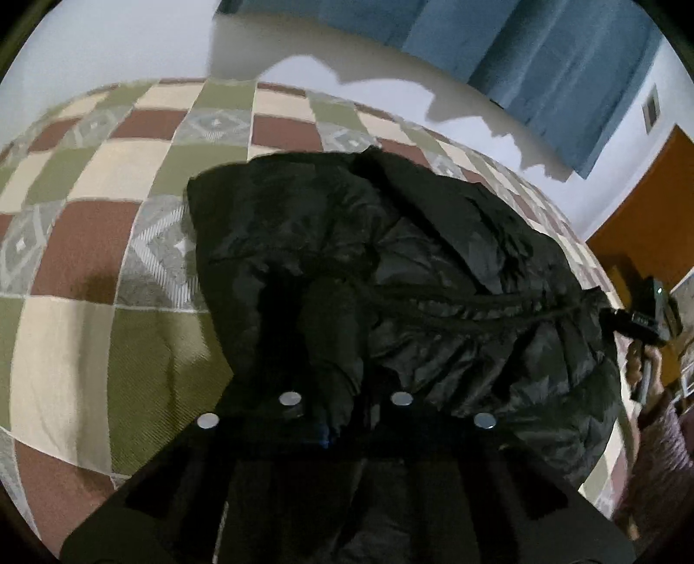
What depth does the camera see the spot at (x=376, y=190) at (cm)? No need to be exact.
22 cm
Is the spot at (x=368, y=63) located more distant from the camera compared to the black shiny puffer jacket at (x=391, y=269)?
yes
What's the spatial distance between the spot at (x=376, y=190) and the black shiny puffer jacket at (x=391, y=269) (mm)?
86 mm
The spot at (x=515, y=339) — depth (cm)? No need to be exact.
17 cm
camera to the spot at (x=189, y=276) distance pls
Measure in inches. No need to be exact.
6 in
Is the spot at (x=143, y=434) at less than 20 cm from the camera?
yes
